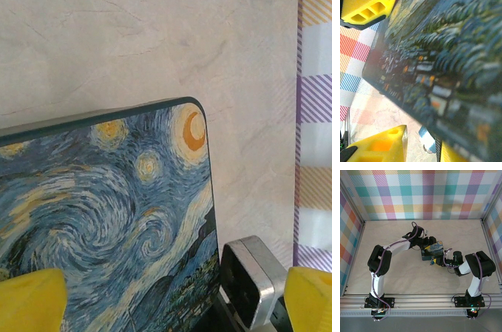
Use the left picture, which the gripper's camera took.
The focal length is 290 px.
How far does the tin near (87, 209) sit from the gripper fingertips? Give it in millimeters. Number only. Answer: 40
